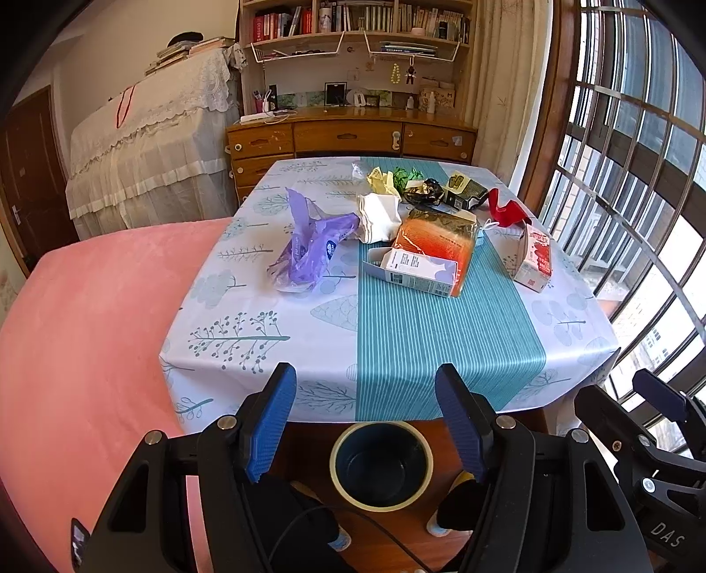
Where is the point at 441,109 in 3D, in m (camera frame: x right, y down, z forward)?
(0.471, -1.154, 1.273)

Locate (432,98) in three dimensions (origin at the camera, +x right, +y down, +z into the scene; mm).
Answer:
(413, -1196, 1221)

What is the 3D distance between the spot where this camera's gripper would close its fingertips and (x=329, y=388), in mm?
184

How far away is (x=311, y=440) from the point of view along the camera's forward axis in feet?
2.776

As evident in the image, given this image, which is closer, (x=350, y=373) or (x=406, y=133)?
(x=350, y=373)

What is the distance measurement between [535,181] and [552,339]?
0.971 metres

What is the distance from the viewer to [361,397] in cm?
31.6

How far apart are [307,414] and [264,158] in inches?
50.65

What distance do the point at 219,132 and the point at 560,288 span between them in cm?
162.2

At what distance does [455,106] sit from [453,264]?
1.517m

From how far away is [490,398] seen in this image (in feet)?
1.120

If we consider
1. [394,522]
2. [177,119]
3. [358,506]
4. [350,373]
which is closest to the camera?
[350,373]

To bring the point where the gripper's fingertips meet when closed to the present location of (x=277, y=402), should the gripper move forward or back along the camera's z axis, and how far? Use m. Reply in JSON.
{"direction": "back", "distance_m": 0.037}

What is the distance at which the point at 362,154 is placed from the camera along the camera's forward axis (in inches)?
46.24

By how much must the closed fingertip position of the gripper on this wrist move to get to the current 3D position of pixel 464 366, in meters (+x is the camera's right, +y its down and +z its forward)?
(0.116, 0.038, 0.156)

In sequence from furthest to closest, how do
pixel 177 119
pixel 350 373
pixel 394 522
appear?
pixel 177 119, pixel 394 522, pixel 350 373

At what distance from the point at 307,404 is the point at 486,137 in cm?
121.3

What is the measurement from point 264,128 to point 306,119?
216mm

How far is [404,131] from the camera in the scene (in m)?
1.076

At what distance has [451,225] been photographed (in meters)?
0.421

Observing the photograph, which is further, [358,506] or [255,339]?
[358,506]

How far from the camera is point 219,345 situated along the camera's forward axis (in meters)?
0.294

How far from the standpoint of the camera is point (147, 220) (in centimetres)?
124.7

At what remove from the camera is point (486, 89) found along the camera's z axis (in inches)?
32.65

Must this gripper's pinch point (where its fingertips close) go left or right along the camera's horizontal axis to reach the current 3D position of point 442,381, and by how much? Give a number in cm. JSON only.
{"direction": "right", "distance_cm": 3.4}

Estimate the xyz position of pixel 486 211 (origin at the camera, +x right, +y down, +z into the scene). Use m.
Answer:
(0.277, -0.200, 0.535)

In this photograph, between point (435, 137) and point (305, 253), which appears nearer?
point (305, 253)
